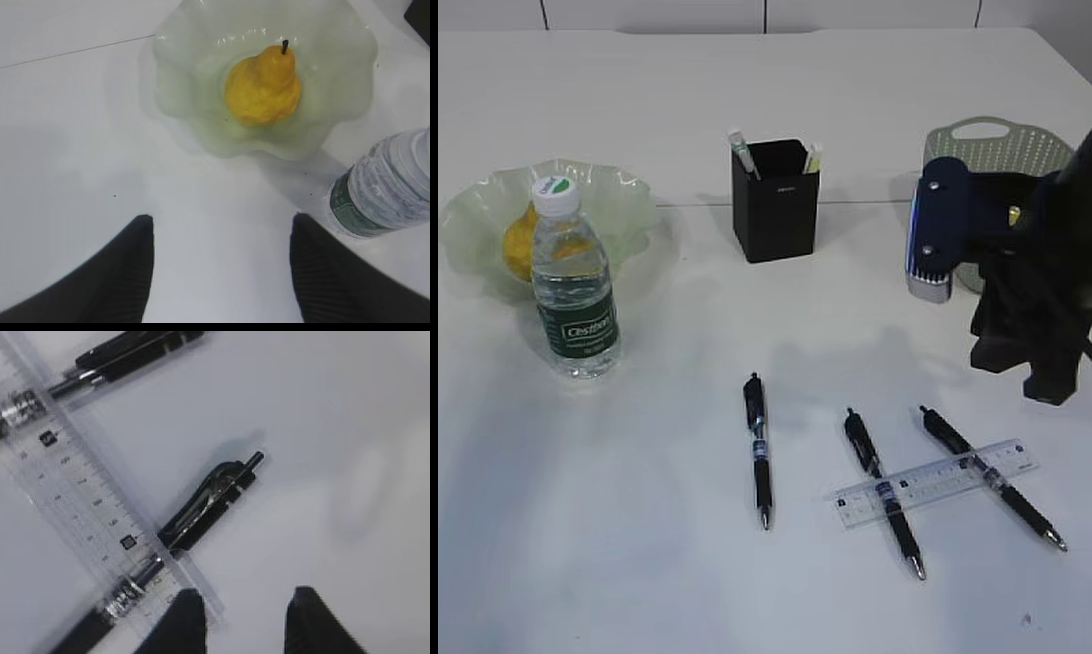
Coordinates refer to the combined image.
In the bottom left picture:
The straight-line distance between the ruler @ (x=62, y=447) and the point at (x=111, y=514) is 3.1 centimetres.
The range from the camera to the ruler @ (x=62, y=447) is 20.2 centimetres.
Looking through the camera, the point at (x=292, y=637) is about 10.5 centimetres away.
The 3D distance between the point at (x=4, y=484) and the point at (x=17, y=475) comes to 1.1 centimetres.
